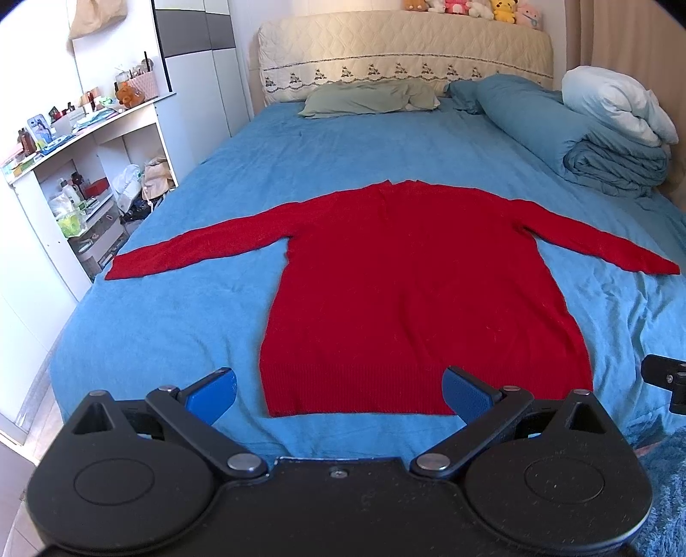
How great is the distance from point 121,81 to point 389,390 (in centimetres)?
144.4

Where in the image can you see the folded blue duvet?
[600,150]

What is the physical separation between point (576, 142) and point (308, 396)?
35.26 inches

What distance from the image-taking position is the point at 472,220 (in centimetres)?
56.4

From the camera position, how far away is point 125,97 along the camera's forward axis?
78.3 centimetres

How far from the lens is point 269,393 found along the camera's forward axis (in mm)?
339

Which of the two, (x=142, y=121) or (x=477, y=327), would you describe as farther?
(x=142, y=121)

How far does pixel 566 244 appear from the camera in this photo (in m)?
0.494

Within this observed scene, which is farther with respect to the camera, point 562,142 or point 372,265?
point 562,142

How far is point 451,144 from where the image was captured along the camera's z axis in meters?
0.913

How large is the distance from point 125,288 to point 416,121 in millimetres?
1184

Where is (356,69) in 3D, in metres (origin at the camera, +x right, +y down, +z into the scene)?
(0.093, -1.249, 1.465)

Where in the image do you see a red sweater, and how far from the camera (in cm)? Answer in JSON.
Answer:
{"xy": [407, 291], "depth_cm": 43.8}

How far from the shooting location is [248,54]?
1.510 meters

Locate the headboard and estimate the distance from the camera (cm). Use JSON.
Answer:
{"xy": [403, 56], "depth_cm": 139.0}

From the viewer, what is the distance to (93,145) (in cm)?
89.6

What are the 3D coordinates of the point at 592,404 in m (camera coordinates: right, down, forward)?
(0.077, 0.034, 0.070)

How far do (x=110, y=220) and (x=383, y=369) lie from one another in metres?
1.269

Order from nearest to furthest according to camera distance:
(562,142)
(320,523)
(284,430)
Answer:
1. (320,523)
2. (284,430)
3. (562,142)

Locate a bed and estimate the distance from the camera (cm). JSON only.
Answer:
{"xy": [179, 307], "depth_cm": 46.2}

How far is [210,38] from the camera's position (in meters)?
1.165
